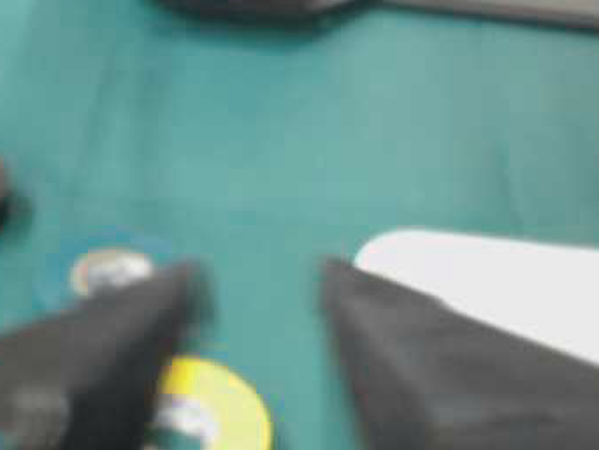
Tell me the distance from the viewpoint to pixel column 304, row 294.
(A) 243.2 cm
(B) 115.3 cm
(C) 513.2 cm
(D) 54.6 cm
D
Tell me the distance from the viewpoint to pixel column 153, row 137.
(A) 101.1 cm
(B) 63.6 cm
B
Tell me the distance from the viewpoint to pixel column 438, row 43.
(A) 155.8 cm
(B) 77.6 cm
B
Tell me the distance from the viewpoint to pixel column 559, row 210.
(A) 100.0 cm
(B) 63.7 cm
B
